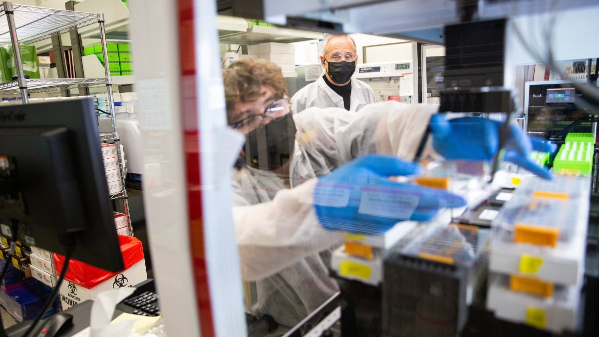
The width of the blue nitrile glove @ <375, 196> is 10.9cm.
Seen from the camera, the person's eyeglasses @ <259, 118> lies at a depth of 82.9cm.
The blue nitrile glove @ <375, 196> lies at roughly 65.3cm from the camera.
From where the picture was taken, the red biohazard bag is about 185.3cm away.
